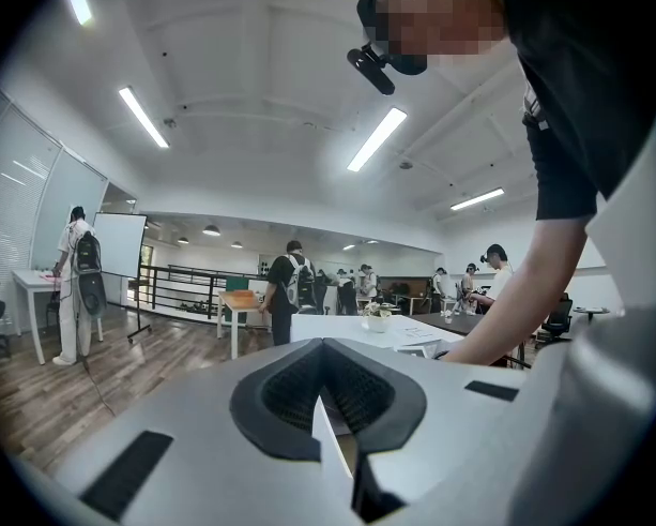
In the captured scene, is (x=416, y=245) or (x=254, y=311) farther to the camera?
(x=416, y=245)

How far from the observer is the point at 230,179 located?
286.2 centimetres

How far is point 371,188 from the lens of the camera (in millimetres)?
3898

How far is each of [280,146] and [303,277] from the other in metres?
2.837

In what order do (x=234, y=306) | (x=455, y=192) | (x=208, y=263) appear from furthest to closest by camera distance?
1. (x=208, y=263)
2. (x=455, y=192)
3. (x=234, y=306)

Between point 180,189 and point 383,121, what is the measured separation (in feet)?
12.596

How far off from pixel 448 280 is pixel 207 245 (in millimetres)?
8443

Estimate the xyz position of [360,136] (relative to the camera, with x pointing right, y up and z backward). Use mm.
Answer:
(594, 2272, -2443)

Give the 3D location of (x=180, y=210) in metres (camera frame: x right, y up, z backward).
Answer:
(-2.946, 1.041, -2.449)

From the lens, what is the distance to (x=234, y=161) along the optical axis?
289.5 cm

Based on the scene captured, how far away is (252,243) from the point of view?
571.3 cm

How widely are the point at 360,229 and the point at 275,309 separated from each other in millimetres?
2739

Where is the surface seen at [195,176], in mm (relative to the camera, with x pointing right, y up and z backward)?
(-2811, 1841, -2580)

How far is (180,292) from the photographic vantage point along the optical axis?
355.7 cm

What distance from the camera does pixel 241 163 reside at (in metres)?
2.943

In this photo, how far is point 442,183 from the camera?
10.463 ft

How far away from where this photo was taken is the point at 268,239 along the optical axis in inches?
232.45

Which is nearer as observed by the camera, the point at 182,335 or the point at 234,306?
the point at 234,306

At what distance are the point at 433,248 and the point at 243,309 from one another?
202.42 inches

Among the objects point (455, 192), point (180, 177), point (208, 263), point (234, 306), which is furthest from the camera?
point (208, 263)

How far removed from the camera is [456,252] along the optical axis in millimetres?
4201

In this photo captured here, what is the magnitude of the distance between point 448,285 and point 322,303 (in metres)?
4.093

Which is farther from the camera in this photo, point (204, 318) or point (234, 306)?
point (204, 318)
